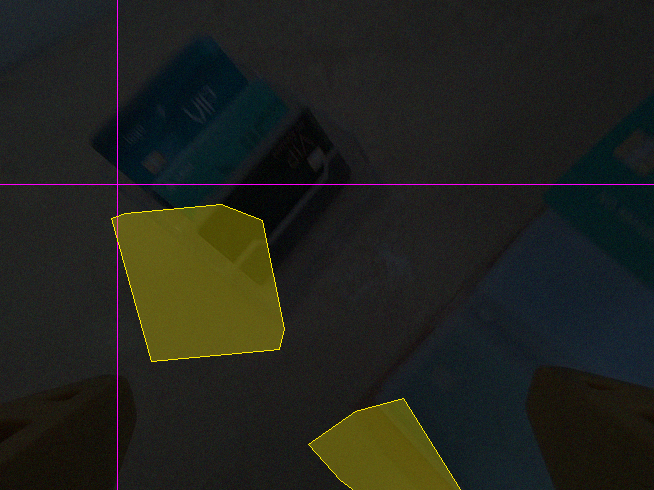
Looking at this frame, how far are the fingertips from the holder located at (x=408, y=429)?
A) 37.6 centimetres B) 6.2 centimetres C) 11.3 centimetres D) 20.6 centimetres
C) 11.3 centimetres
